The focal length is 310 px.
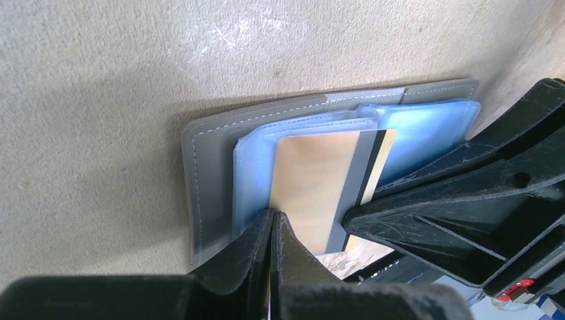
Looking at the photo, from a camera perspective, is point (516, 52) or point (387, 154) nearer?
point (387, 154)

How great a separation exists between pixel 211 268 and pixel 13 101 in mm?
65

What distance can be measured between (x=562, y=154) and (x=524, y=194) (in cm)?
2.4

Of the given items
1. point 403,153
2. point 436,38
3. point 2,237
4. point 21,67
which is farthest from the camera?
point 403,153

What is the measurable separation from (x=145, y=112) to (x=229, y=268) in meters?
0.054

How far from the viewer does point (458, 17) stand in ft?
0.451

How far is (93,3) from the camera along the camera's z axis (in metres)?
0.075

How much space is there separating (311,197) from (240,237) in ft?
0.173

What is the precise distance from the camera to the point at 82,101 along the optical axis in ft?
0.284

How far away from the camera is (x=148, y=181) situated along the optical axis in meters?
0.112

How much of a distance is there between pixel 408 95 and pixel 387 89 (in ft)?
0.050

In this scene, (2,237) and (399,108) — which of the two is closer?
(2,237)

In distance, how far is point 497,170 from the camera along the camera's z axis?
0.140 meters

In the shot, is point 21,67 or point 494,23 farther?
point 494,23

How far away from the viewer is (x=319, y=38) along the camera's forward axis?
4.33 inches

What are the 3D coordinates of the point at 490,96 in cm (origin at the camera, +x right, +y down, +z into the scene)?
(13.3, -4.1, 19.5)

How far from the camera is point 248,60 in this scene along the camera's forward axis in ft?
0.336

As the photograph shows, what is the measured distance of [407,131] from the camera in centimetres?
15.1

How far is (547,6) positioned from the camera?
6.52 inches

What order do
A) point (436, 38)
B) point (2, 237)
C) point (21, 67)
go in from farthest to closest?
point (436, 38), point (2, 237), point (21, 67)

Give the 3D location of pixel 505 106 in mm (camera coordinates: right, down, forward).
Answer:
(158, -38, 214)

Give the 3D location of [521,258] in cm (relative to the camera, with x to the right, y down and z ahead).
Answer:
(11.5, 4.7, 14.4)
